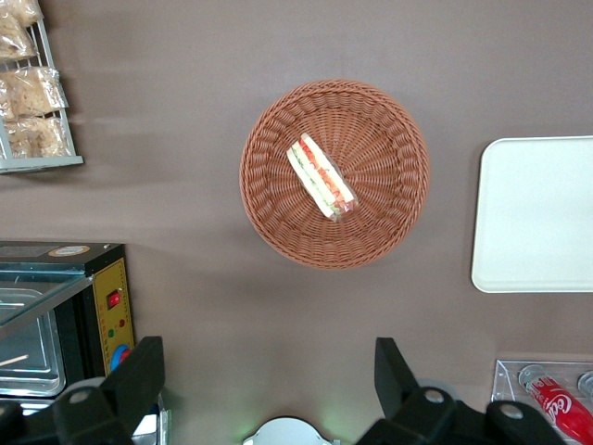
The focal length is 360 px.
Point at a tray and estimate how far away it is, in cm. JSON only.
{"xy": [534, 220], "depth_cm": 60.3}
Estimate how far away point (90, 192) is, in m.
0.646
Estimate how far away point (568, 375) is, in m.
0.662
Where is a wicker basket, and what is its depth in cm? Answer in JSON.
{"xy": [359, 125], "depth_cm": 57.4}
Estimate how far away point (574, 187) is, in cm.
58.6
